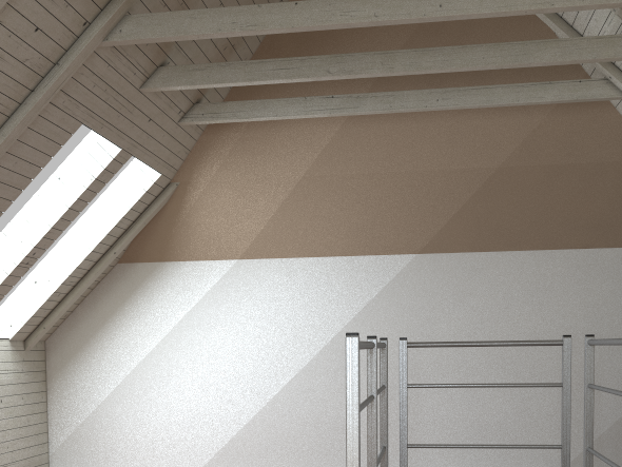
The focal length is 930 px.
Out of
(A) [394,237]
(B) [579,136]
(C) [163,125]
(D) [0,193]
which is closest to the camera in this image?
(D) [0,193]

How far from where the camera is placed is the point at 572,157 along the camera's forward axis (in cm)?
487

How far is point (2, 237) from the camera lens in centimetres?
436

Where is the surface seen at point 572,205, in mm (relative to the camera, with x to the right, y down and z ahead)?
(1354, -134, 5002)

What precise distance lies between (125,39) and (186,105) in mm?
1141

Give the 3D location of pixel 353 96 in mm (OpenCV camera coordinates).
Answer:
(194, -620, 4532)

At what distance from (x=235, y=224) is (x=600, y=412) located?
2.24 m

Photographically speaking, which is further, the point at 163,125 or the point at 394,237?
the point at 394,237

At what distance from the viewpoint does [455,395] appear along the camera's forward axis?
511 centimetres

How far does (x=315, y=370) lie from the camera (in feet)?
17.1

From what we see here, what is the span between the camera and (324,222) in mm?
5187

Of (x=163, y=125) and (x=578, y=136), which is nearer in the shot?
(x=163, y=125)

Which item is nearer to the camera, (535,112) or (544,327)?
(535,112)

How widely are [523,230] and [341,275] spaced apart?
3.30ft

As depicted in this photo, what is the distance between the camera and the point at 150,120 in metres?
4.36

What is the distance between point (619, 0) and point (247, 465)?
3.15m

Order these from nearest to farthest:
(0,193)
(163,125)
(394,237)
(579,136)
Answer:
(0,193) → (163,125) → (579,136) → (394,237)

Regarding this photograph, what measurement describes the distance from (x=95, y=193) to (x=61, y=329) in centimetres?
132

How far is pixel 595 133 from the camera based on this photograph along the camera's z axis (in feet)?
15.8

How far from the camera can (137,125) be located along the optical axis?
4.30m

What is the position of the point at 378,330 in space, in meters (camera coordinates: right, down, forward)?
(0.38, 0.54, 5.20)

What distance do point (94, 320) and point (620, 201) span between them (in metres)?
2.97

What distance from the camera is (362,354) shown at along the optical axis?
5203 mm
